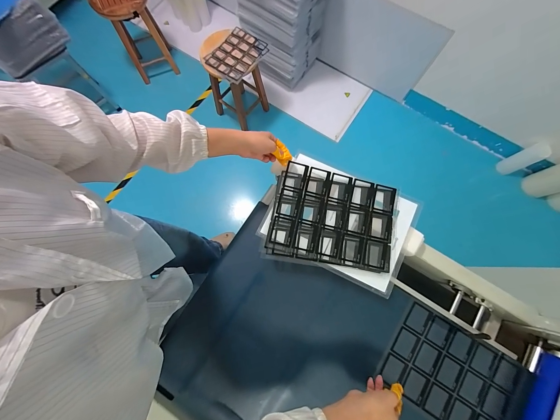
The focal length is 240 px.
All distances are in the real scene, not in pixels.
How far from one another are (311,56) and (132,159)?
5.618 feet

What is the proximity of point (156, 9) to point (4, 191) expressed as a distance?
9.011ft

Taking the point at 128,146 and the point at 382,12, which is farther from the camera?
the point at 382,12

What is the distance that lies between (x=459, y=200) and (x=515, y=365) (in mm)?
1570

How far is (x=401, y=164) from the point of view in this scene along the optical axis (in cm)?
190.7

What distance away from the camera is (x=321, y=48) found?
1.709m

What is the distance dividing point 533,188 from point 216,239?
201.4cm

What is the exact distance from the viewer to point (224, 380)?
1.759ft

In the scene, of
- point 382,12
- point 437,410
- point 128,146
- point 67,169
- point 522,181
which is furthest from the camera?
point 522,181

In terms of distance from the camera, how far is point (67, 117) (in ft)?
0.963

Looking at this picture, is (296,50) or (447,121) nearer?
(296,50)

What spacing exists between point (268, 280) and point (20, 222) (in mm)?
468

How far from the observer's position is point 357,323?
0.564 metres

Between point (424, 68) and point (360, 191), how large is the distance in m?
1.408

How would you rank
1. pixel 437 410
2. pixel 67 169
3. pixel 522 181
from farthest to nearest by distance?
1. pixel 522 181
2. pixel 437 410
3. pixel 67 169

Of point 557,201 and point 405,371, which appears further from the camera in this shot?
point 557,201

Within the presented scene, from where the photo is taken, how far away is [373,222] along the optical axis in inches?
22.05

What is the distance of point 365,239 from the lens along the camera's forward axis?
21.62 inches

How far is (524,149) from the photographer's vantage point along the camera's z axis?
142.2 centimetres

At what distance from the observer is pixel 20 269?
0.605 feet

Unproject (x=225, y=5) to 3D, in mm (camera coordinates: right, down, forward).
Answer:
(-471, -1758, 2053)

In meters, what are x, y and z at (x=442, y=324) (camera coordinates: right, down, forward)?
(0.383, 0.270, 0.562)

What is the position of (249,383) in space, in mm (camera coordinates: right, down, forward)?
(-68, 392, 539)
